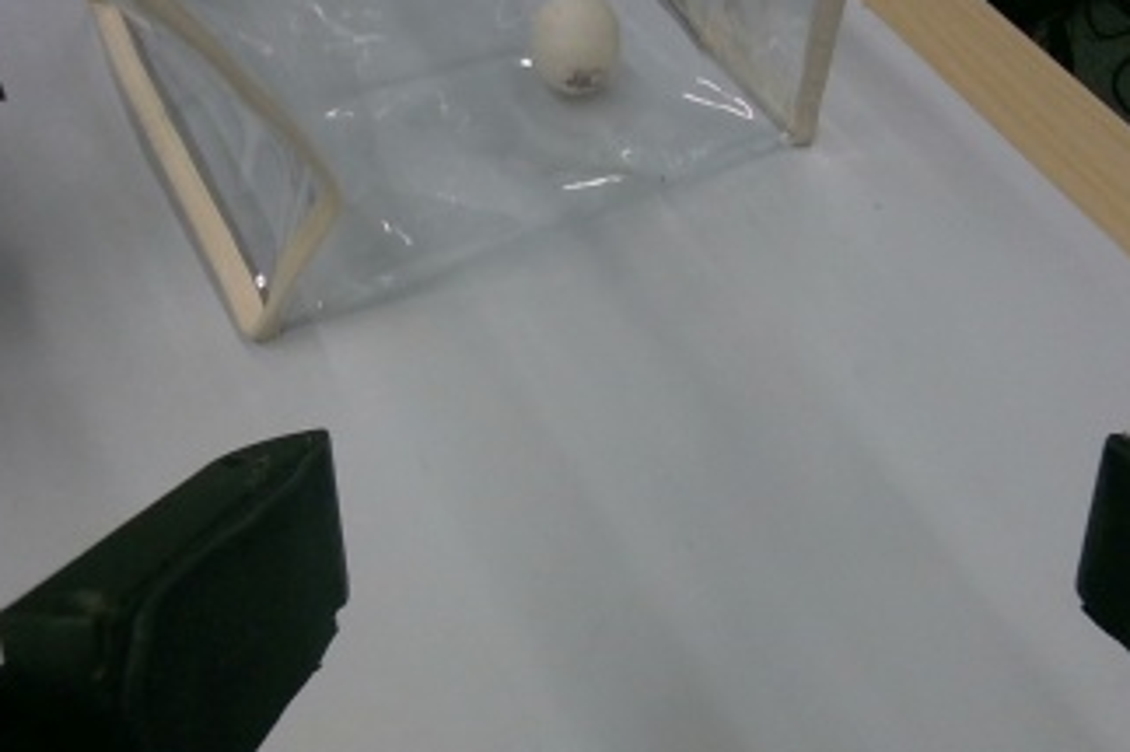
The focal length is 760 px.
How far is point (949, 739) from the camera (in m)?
0.224
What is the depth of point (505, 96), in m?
0.334
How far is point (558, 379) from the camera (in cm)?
27.1
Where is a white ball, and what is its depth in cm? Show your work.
Pixel: (578, 33)
Endpoints: (533, 45), (617, 45)
Span in the image = 617 − 533 = 84 px
True span ≈ 3.7 cm
Depth = focal length × true span ÷ span in the image = 760 × 3.7 ÷ 84 = 33.5 cm
